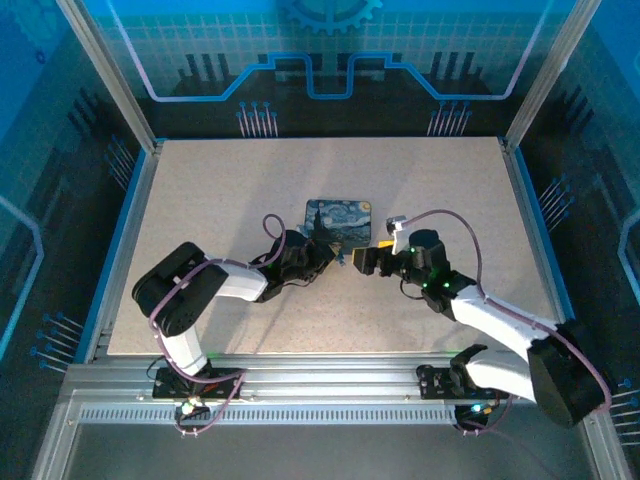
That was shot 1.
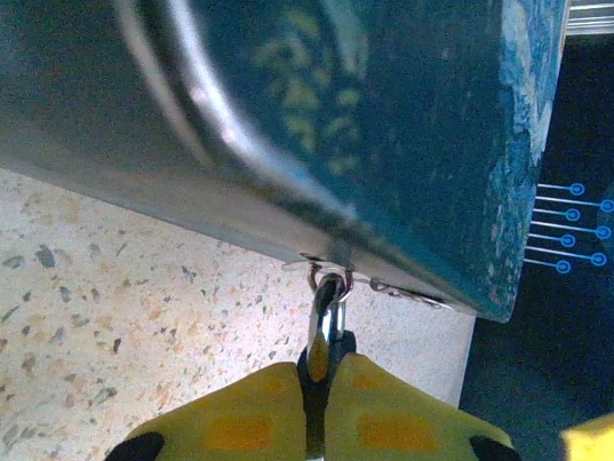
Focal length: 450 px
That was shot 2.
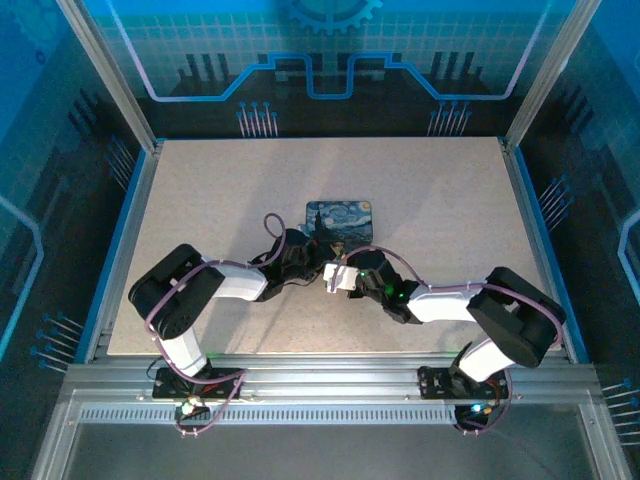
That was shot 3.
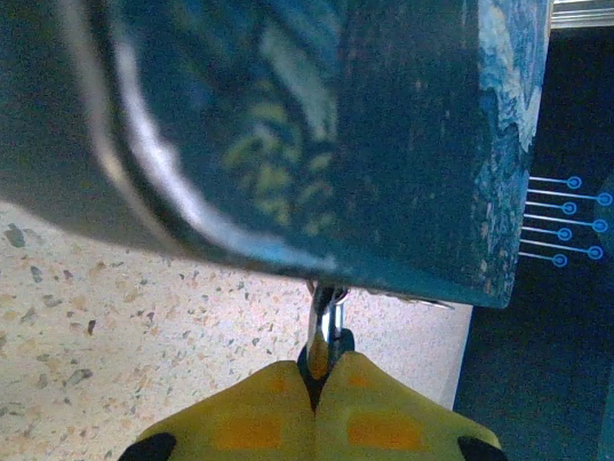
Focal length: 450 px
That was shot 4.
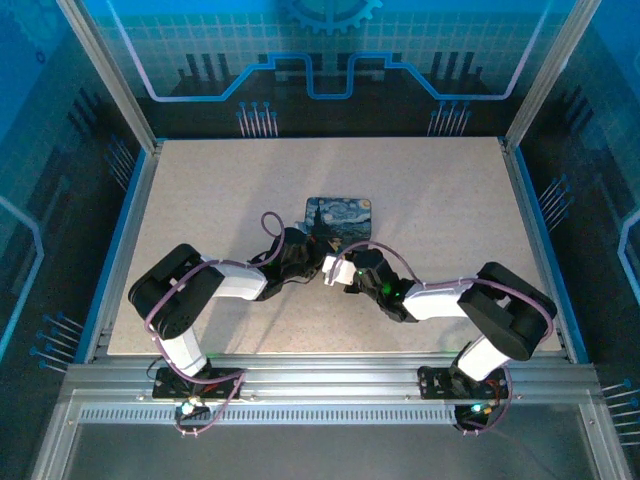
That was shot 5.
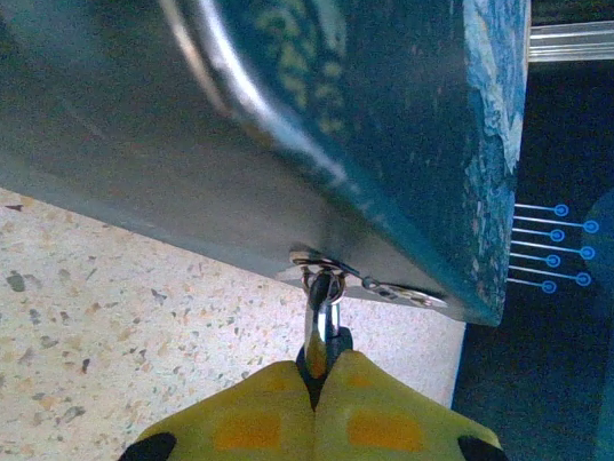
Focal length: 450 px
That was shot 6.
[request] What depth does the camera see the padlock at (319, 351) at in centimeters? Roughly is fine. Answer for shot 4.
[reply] 9 cm
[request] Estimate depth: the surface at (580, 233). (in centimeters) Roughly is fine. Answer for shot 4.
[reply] 60 cm
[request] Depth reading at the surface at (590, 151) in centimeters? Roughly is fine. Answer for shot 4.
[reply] 61 cm
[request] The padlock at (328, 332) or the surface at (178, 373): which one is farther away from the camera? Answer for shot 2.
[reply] the surface at (178, 373)
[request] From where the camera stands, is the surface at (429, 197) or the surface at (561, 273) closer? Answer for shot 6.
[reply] the surface at (429, 197)
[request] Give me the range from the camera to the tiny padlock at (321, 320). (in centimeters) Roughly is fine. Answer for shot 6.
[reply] 9 cm
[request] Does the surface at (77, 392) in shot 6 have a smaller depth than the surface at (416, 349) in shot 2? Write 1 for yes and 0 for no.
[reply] 1
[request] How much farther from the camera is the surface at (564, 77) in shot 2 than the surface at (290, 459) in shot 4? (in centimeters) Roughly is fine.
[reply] 59 cm
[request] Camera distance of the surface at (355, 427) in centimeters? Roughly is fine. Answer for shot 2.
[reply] 7 cm
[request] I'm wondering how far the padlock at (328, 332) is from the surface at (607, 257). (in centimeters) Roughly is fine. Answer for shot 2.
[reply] 63 cm
